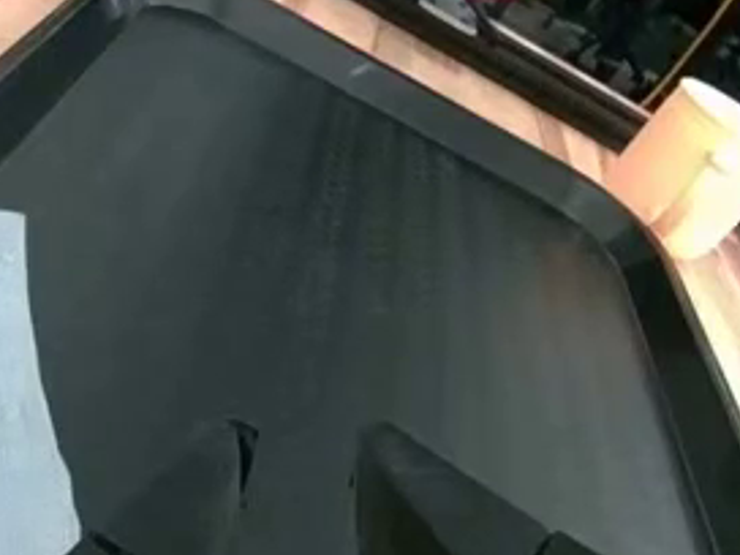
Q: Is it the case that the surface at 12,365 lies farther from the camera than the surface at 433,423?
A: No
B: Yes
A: A
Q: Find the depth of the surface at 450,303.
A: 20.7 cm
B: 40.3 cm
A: B
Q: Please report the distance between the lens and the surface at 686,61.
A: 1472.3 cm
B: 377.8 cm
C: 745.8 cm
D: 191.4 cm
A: B
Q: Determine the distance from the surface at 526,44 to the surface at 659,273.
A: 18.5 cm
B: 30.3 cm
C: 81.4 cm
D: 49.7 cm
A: B
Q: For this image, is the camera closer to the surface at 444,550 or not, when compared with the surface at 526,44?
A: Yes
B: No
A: A
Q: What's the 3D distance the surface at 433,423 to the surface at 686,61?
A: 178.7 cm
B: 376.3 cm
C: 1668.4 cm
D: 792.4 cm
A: B
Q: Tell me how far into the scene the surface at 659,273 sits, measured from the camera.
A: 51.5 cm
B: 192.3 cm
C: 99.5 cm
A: A
